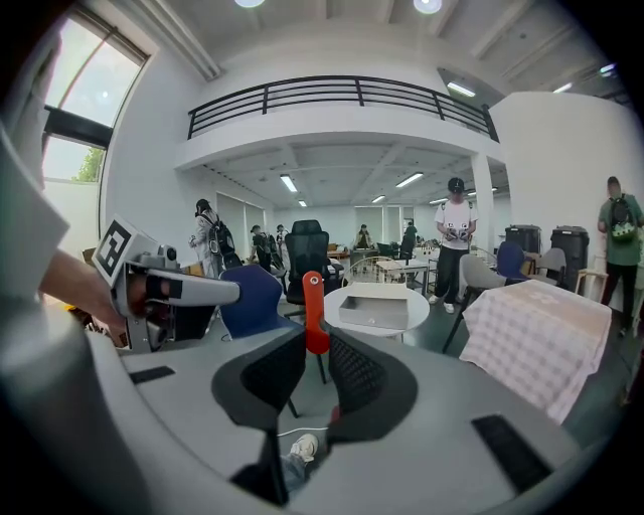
what depth is pixel x=364, y=199 at
Answer:
about 4.97 meters
Which one is more in the foreground, pixel x=389, y=163 or pixel x=336, y=218?
Answer:
pixel x=389, y=163
How far into the scene is pixel x=337, y=208, counting from the camera?
Answer:
about 5.10 meters
Can you measure pixel x=337, y=208 to pixel x=202, y=166?
Answer:
about 4.06 meters
